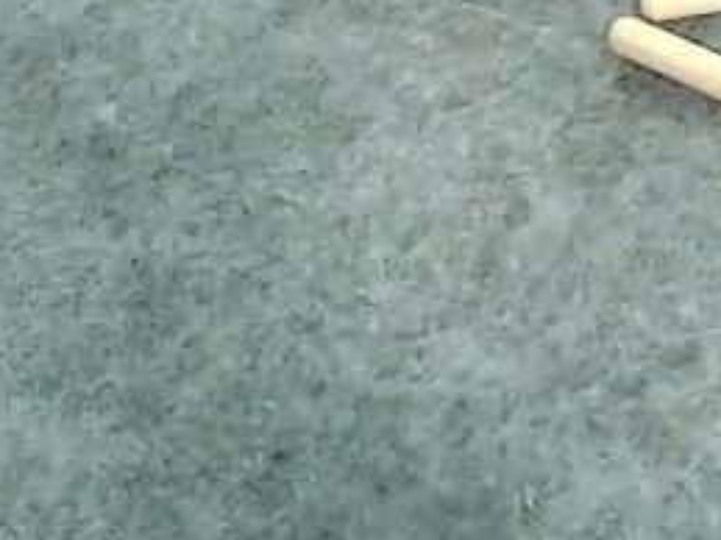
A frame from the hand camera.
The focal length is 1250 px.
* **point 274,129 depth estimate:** 8.2 inches
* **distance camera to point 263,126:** 8.2 inches
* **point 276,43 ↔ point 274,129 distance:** 0.6 inches
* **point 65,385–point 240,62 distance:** 2.4 inches
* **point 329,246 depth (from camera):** 7.7 inches
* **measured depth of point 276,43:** 8.5 inches
